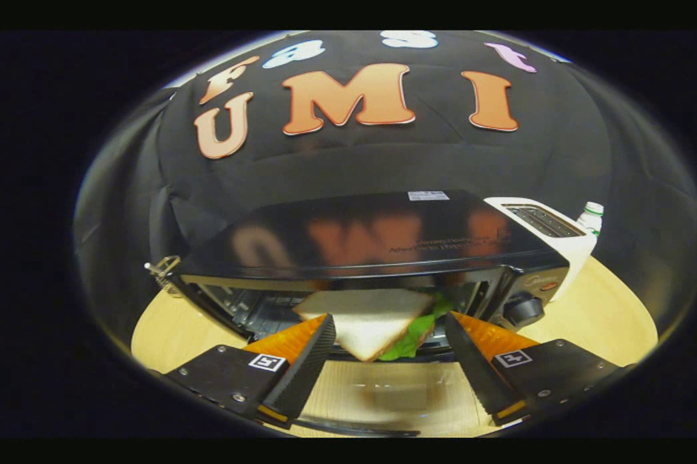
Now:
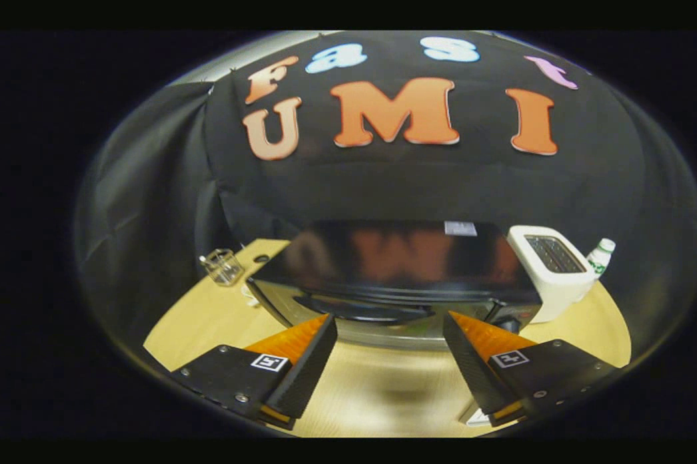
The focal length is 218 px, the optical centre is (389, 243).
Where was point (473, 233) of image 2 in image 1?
[444, 198]
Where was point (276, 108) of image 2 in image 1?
[227, 104]
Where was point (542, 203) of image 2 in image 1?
[508, 180]
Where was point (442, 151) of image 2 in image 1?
[398, 132]
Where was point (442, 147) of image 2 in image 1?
[397, 128]
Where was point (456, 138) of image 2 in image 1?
[411, 118]
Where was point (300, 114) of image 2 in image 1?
[250, 108]
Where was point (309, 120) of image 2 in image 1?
[259, 112]
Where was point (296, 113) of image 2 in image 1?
[247, 107]
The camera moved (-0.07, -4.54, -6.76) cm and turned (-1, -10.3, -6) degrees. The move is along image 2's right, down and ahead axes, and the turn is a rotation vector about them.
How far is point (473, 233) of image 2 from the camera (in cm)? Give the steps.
Same point in image 1: (444, 198)
Lens distortion: too large to triangulate
Estimated depth ≈ 33.3 cm
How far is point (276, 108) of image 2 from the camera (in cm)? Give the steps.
Same point in image 1: (227, 104)
Lens distortion: too large to triangulate
Estimated depth ≈ 59.3 cm
